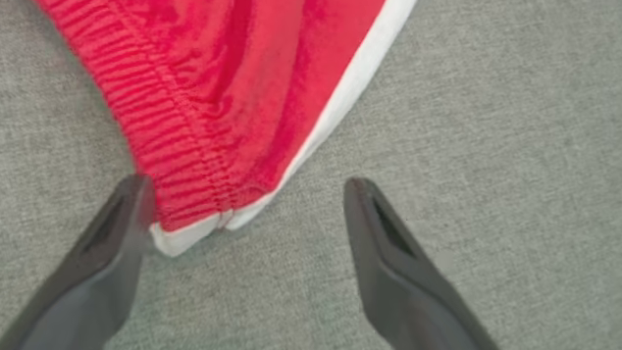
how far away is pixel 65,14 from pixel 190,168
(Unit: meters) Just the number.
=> 0.052
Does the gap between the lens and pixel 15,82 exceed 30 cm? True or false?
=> False.
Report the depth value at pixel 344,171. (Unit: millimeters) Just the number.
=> 150
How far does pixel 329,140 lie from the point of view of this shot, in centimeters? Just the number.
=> 15.0
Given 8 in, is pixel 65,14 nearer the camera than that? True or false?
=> True.
